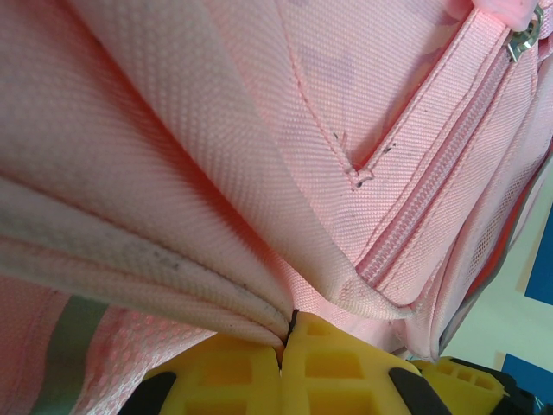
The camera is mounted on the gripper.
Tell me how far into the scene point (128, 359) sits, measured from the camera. 8.0 centimeters
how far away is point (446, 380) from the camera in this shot 22.6 centimeters
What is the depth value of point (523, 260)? 61.8 centimeters
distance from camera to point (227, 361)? 6.8 centimeters
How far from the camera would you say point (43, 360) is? 7.2 centimeters
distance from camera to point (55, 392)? 7.5 centimeters
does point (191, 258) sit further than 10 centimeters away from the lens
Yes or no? no
